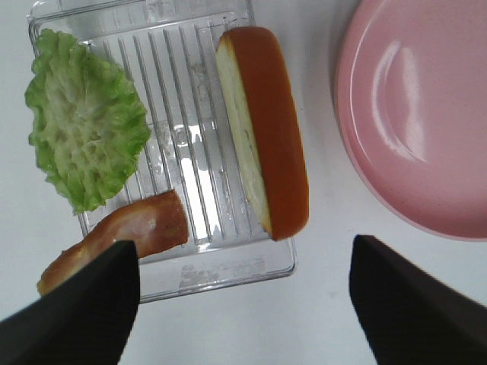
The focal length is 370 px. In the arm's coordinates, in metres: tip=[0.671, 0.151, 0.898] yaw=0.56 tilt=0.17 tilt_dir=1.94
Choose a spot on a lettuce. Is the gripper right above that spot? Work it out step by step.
Lettuce: at (88, 137)
Going straight down, the gripper lands at: (230, 165)
Offset right in the picture ~ -0.096 m
Offset up in the picture ~ 0.022 m
Picture right, in the arm's axes = (cos(yaw), sin(yaw)) = (cos(0.56), sin(0.56)) = (0.847, 0.531)
Picture up, in the arm's axes = (-sin(yaw), cos(yaw)) = (-0.531, 0.847)
Move = offset right * picture right + offset up * picture up = -0.096 * (0.847, 0.531) + 0.022 * (-0.531, 0.847) = (-0.093, -0.032) m
Target = tip + move = (0.671, 0.151) + (-0.093, -0.032) = (0.578, 0.119) m
Length of the move = sqrt((-0.093)**2 + (-0.032)**2) = 0.098 m
Lined up (within 0.02 m)? 0.098 >= 0.02, so no
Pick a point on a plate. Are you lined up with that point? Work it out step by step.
Plate: at (412, 85)
Going straight down, the gripper lands at: (230, 165)
Offset right in the picture ~ 0.131 m
Offset up in the picture ~ 0.062 m
Picture right, in the arm's axes = (cos(yaw), sin(yaw)) = (cos(0.56), sin(0.56)) = (0.847, 0.531)
Picture up, in the arm's axes = (-sin(yaw), cos(yaw)) = (-0.531, 0.847)
Move = offset right * picture right + offset up * picture up = 0.131 * (0.847, 0.531) + 0.062 * (-0.531, 0.847) = (0.078, 0.122) m
Target = tip + move = (0.671, 0.151) + (0.078, 0.122) = (0.749, 0.273) m
Length of the move = sqrt(0.078**2 + 0.122**2) = 0.145 m
Lined up (within 0.02 m)? 0.145 >= 0.02, so no
